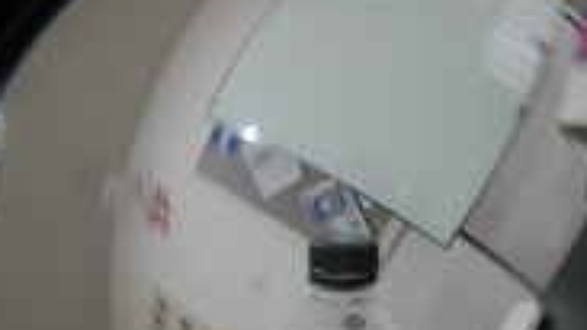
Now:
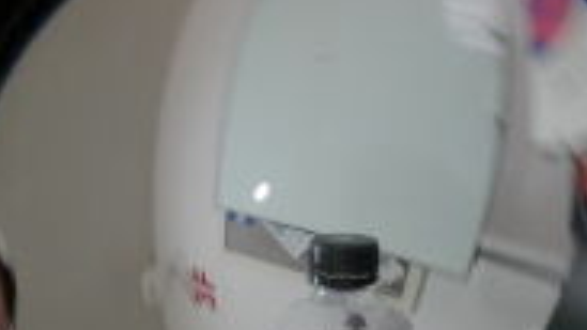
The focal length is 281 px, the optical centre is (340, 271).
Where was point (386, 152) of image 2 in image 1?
[402, 101]
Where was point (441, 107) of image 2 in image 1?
[469, 80]
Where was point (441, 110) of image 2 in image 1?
[468, 82]
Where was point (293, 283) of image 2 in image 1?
[254, 224]
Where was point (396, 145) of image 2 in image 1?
[413, 98]
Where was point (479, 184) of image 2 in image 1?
[486, 159]
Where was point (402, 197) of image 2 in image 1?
[404, 147]
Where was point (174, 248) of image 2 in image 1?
[147, 161]
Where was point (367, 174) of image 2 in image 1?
[375, 116]
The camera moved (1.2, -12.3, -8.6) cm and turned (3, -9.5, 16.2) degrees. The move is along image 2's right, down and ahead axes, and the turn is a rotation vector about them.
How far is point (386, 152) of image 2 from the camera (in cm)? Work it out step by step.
In image 1: (402, 101)
Lens distortion: too large to triangulate
Depth by eye ~ 68.1 cm
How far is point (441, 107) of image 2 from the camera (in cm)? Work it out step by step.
In image 1: (469, 80)
Lens distortion: too large to triangulate
Depth by eye ~ 58.3 cm
